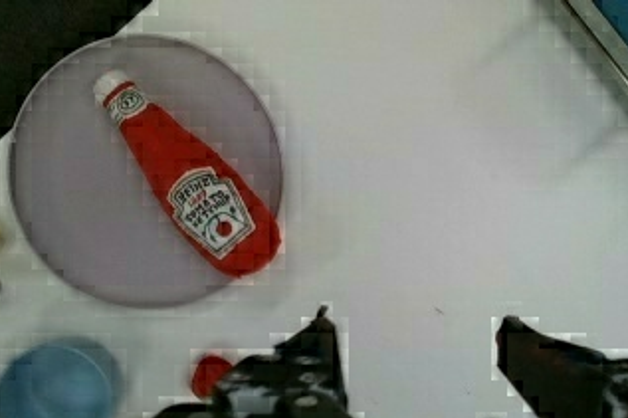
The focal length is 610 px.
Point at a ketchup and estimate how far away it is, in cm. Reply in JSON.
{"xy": [187, 191], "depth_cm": 53.2}
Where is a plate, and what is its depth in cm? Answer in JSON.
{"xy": [62, 228], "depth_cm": 57.4}
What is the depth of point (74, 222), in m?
0.576
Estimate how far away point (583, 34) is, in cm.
59.2
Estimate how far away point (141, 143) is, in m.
0.545
